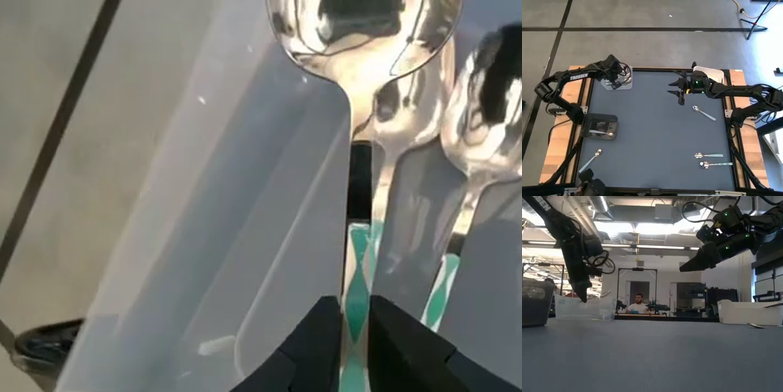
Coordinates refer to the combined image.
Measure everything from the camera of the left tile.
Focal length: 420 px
Are the gripper and the shiny spoon located at (361,33) aligned to within 4 cm? Yes or no?
=> no
Quick one: depth of the shiny spoon located at (361,33)? [centimetres] Digits only.
=> 11
How should the jaws travel relative to themselves to get to the like spoon located at (504,83)? [centimetres] Digits only. Use signs: + is left and up and forward.
=> [-5, +6, +4]
